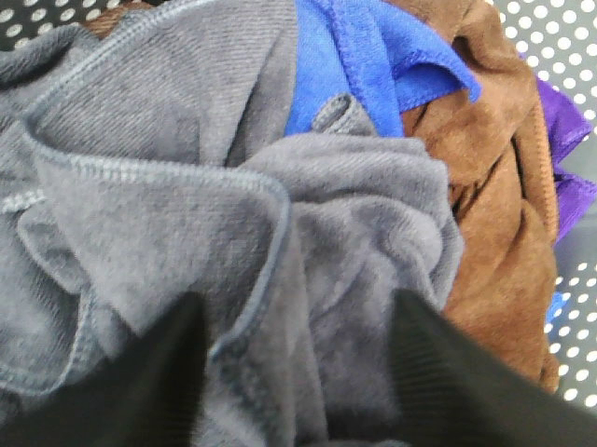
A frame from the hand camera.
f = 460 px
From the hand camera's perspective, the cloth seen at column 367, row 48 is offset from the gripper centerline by 2.5 inches up.
